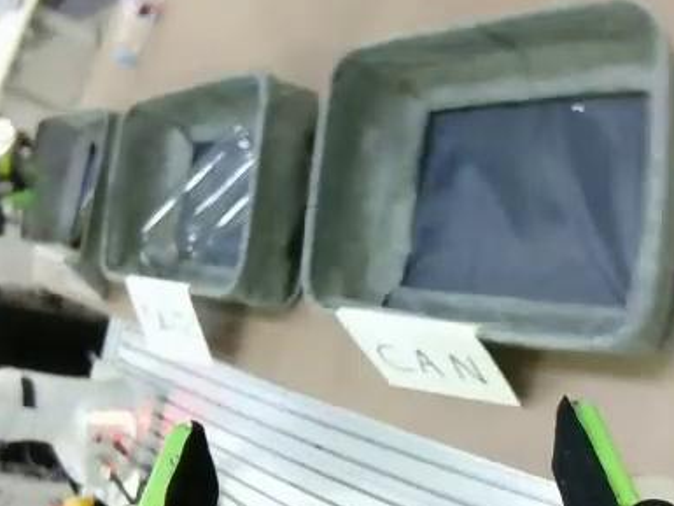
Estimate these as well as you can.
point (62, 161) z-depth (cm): 104.2
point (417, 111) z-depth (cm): 56.8
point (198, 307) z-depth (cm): 75.5
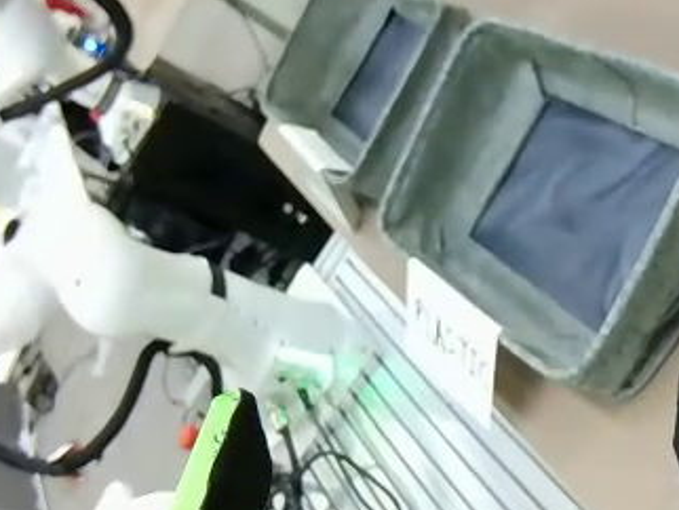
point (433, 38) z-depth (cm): 72.3
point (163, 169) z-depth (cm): 201.3
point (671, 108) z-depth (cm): 53.7
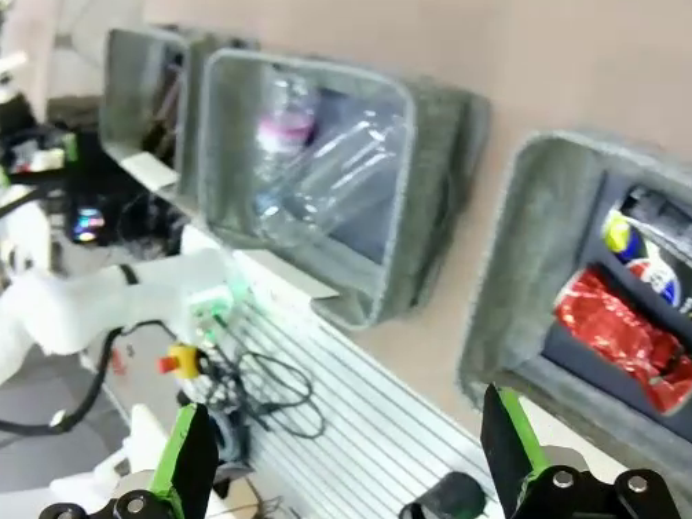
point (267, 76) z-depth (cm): 56.2
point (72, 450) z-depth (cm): 324.0
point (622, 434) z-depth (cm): 34.9
